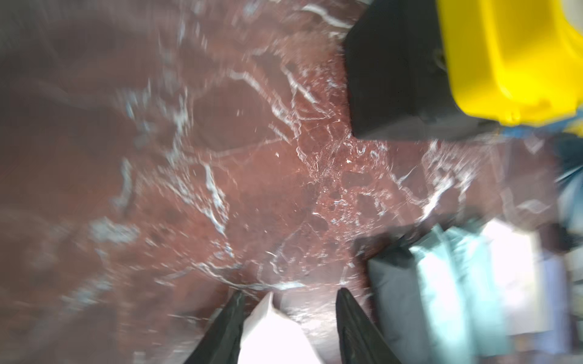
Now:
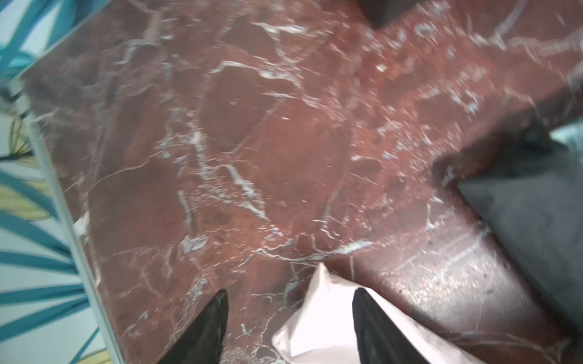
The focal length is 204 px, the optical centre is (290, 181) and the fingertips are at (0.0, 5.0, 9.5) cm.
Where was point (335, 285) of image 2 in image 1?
[276, 315]
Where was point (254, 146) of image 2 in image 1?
[241, 162]
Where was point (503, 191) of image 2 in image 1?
[389, 272]
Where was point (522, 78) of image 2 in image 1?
[403, 210]
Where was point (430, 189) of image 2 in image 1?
[349, 256]
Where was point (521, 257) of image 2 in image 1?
[383, 316]
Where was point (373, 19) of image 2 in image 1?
[354, 129]
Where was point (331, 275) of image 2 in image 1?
[273, 306]
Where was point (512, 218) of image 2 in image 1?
[388, 290]
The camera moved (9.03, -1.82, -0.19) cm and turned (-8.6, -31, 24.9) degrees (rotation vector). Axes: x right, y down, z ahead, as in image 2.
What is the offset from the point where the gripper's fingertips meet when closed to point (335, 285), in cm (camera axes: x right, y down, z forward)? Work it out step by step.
Match in image 1: (276, 315)
Lens distortion: small
Without the rotation = (276, 315) rotated by (8.6, 31, -24.9) degrees = (448, 263)
Shift in x = 448 - 335 = 113 px
Pixels from centre = 448 - 290 = 158 px
Depth = (focal length * move right - pixels from centre * move ahead) / shift = (204 * 9.03 - 158 * (-0.19)) / 113 = (1842.12 - (-30.02)) / 113 = 1872.14 / 113 = 16.6 cm
Right of the camera ≈ 3.6 cm
Down from the camera ≈ 7.9 cm
Offset = (right, down, depth) - fingertips = (3.6, 7.9, 16.6) - (0.0, 5.0, 9.5) = (3.6, 2.9, 7.1) cm
Between the fingers? no
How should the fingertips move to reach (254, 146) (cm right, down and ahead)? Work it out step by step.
Match in image 1: (241, 162)
Lens distortion: small
Without the rotation = (241, 162) rotated by (8.6, 31, -24.9) degrees = (340, 129)
Shift in x = 340 - 254 = 86 px
Pixels from centre = 340 - 290 = 50 px
Depth = (focal length * move right - pixels from centre * move ahead) / shift = (204 * 9.03 - 50 * (-0.19)) / 86 = (1842.12 - (-9.5)) / 86 = 1851.62 / 86 = 21.5 cm
Right of the camera ≈ -3.9 cm
Down from the camera ≈ -3.4 cm
Offset = (right, down, depth) - fingertips = (-3.9, -3.4, 21.5) - (0.0, 5.0, 9.5) = (-3.9, -8.4, 12.0) cm
Between the fingers? no
